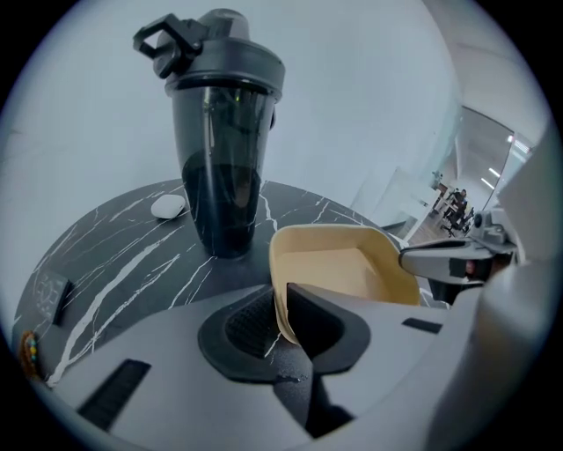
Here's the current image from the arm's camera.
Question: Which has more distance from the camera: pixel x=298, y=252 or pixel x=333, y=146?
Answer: pixel x=333, y=146

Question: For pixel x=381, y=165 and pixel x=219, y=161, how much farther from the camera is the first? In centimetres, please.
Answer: 66.4

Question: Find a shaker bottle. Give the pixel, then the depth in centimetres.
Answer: x=224, y=151, 8.6 centimeters

